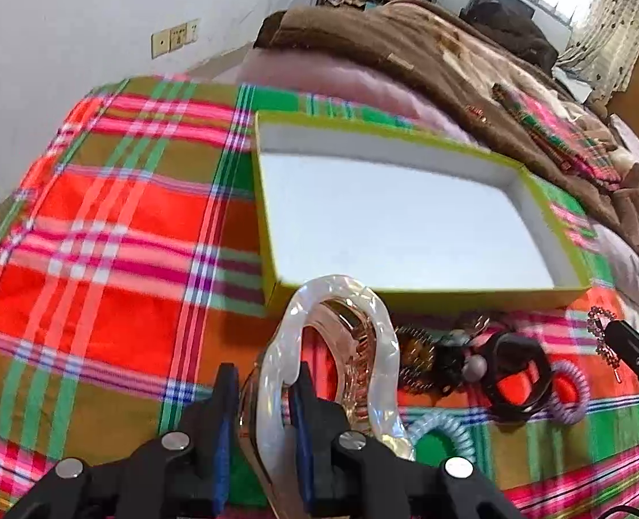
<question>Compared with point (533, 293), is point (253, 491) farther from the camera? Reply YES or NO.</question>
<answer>NO.</answer>
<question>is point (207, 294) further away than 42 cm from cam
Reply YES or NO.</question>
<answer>NO.</answer>
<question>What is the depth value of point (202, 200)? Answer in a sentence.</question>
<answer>Its depth is about 21.7 cm.</answer>
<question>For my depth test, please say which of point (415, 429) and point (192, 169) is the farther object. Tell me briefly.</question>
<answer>Point (192, 169).</answer>
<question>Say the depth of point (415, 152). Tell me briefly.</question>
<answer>Estimated at 29.4 cm.</answer>
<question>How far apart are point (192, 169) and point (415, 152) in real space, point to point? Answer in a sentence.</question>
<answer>It comes to 18.8 cm.</answer>
